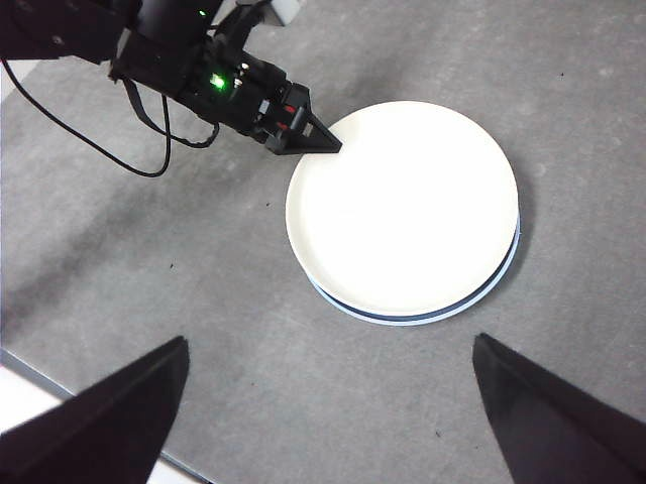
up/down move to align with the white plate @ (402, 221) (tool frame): 6.3 cm down
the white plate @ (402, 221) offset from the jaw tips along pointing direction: 29.4 cm
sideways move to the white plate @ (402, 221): 6.5 cm to the right
